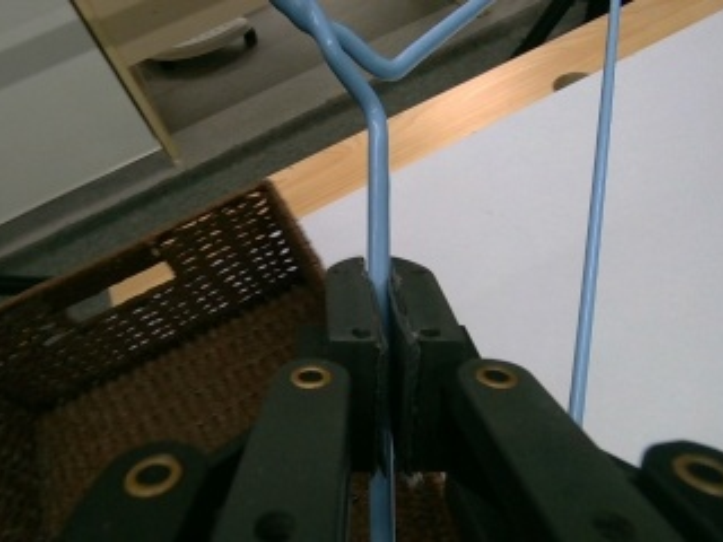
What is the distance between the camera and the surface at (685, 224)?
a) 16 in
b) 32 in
a
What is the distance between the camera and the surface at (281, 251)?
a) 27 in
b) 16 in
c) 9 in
b
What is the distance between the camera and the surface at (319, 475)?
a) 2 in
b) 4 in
a
